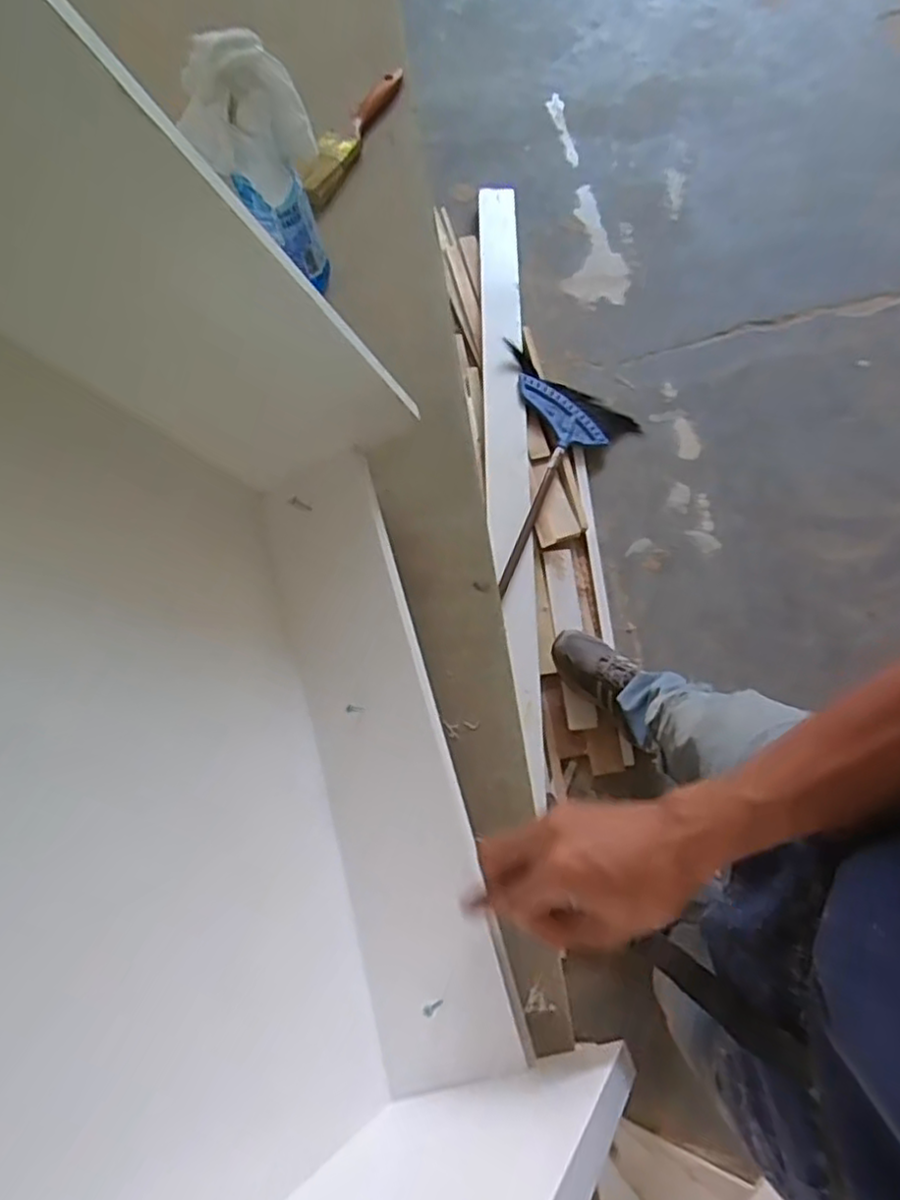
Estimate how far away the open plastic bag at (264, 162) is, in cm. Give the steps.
Edges: (197, 34), (325, 296)
Real span ~ 27.1 cm
Apparent span = sqrt((325 - 197)**2 + (296 - 34)**2) = 292 px
Focal length ~ 670 px
Depth = focal length * real span / apparent span = 670 * 27.1 / 292 = 62.2 cm
